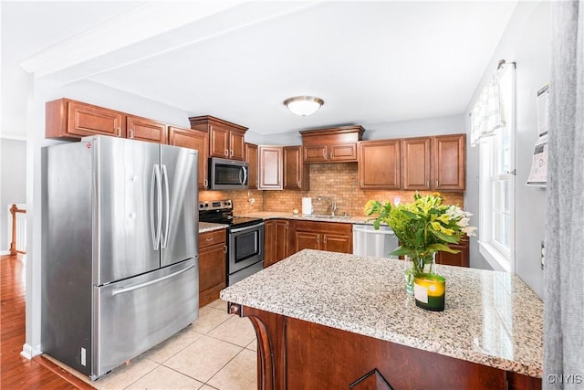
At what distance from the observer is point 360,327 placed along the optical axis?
2.98 feet

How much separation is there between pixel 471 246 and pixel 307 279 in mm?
2721

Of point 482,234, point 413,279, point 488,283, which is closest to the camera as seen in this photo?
point 413,279

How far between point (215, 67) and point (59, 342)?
257cm

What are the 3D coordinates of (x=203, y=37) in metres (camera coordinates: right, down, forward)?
(-0.52, -0.93, 1.56)

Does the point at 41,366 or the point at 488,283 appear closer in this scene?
the point at 488,283

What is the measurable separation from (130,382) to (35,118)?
2226mm

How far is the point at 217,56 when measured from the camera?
2.10 m

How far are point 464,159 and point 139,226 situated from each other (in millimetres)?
3774

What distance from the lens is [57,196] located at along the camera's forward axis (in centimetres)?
211

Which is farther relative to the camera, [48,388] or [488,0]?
[48,388]

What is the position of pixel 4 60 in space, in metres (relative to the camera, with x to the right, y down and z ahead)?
(-2.34, -1.09, 2.15)

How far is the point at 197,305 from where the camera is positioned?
2.73 metres

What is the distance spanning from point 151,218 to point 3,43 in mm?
1612

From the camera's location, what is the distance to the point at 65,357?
2.06 m

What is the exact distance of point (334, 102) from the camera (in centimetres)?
323

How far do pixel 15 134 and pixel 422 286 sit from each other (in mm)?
7444

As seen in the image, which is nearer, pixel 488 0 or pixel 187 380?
pixel 488 0

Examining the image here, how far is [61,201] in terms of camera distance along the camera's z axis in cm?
208

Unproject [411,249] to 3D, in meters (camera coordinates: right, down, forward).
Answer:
(0.48, 0.22, 1.06)

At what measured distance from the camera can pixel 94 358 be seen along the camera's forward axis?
6.19ft

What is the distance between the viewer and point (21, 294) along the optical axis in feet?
11.1

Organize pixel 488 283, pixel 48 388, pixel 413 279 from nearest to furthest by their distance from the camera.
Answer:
pixel 413 279
pixel 488 283
pixel 48 388
